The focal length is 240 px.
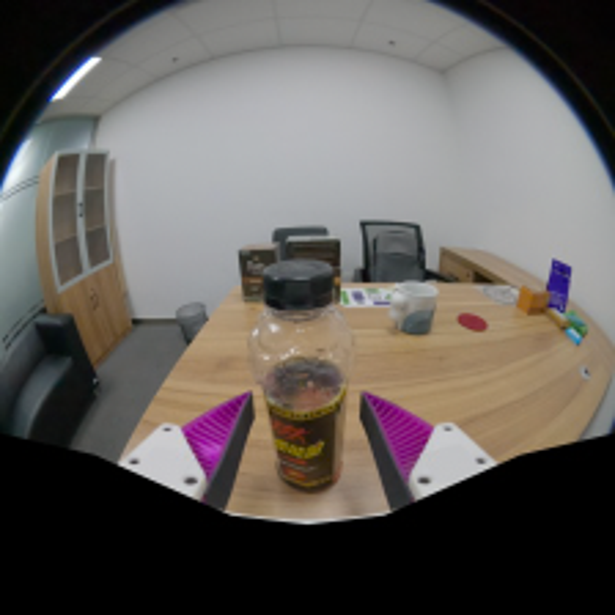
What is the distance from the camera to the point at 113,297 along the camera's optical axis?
1677mm

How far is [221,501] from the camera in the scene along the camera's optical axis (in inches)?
2.57

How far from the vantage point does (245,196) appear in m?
1.66

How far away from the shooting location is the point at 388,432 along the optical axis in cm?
10.4

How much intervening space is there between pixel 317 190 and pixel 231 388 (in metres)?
1.66

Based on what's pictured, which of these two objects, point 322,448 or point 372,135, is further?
point 372,135

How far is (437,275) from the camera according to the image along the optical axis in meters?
1.34

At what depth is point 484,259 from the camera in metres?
1.20

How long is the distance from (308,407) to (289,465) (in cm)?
8.9

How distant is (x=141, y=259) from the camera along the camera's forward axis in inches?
71.14

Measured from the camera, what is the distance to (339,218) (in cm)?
175.7

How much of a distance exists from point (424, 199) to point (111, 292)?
113.51 inches

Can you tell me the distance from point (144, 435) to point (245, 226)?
5.698 feet

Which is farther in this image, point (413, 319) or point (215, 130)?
point (215, 130)

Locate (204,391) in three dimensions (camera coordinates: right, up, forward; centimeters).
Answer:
(-16.8, -13.7, 34.4)

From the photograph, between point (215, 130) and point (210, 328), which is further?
point (215, 130)

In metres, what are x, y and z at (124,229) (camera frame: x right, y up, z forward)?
(-1.745, 0.729, 1.669)
